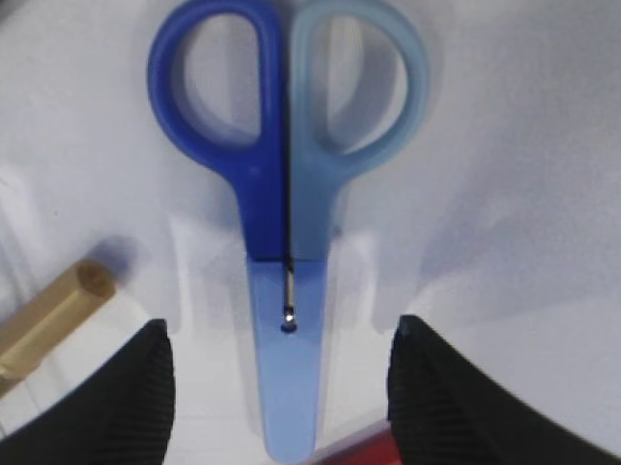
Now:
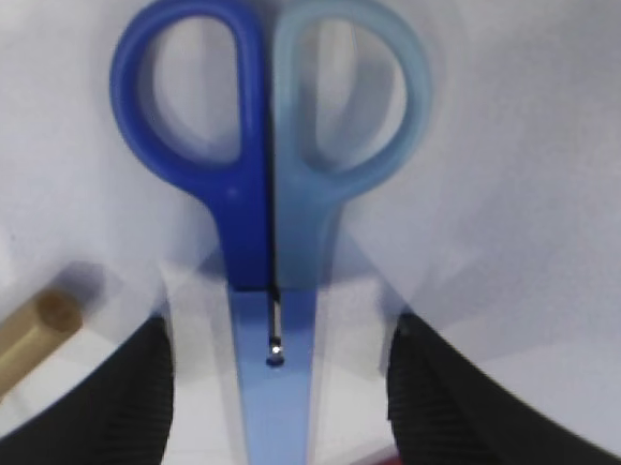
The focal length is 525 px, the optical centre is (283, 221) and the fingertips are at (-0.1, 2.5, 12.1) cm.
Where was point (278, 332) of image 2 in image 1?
[291, 301]
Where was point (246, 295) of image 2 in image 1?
[263, 265]
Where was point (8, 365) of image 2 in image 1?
[48, 328]
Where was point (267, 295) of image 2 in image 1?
[282, 265]
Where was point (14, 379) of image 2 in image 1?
[53, 342]
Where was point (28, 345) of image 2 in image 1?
[68, 308]
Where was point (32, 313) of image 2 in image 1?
[72, 280]
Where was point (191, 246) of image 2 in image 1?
[214, 220]
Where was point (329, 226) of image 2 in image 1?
[339, 202]
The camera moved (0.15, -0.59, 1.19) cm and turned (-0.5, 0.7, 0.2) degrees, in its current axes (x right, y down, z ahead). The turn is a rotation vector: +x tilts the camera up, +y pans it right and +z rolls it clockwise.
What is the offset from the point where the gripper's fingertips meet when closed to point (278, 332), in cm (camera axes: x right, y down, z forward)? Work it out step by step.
Same point in image 1: (291, 301)
Lens distortion: small
Without the rotation = (291, 301) rotated by (0.5, -0.7, -0.2) degrees = (285, 296)
Parallax in y = 296 − 332 = -36 px
Pixels from centre = 296 − 221 = 75 px
Depth = (focal length × move down − pixels from centre × move ahead) ÷ parallax = (525 × (-0.59) − 75 × 1.19) ÷ (-36) = (-309.75 − 89.25) ÷ (-36) = -399 ÷ (-36) = 11.1 cm
Right of the camera = (x − centre x) × depth ÷ focal length = (278 − 283) × 11.1 ÷ 525 = -0.1 cm
Down from the camera = (y − centre y) × depth ÷ focal length = (332 − 221) × 11.1 ÷ 525 = 2.3 cm
Offset = (right, down, depth) − fingertips = (-0.1, 2.3, 11.1) − (-0.1, 2.5, 12.1) = (0.0, -0.2, -1.0) cm
Is that point where the fingertips would close? yes
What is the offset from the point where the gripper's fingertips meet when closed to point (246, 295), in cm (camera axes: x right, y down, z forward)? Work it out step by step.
Same point in image 1: (263, 265)
Lens distortion: small
Without the rotation = (263, 265) rotated by (0.5, -0.7, -0.2) degrees = (257, 260)
Parallax in y = 260 − 295 = -35 px
Pixels from centre = 260 − 221 = 39 px
Depth = (focal length × move down − pixels from centre × move ahead) ÷ parallax = (525 × (-0.59) − 39 × 1.19) ÷ (-35) = (-309.75 − 46.41) ÷ (-35) = -356.16 ÷ (-35) = 10.2 cm
Right of the camera = (x − centre x) × depth ÷ focal length = (246 − 283) × 10.2 ÷ 525 = -0.7 cm
Down from the camera = (y − centre y) × depth ÷ focal length = (295 − 221) × 10.2 ÷ 525 = 1.4 cm
Offset = (right, down, depth) − fingertips = (-0.7, 1.4, 10.2) − (-0.1, 2.5, 12.1) = (-0.6, -1.1, -1.9) cm
Is that point where the fingertips would close? no
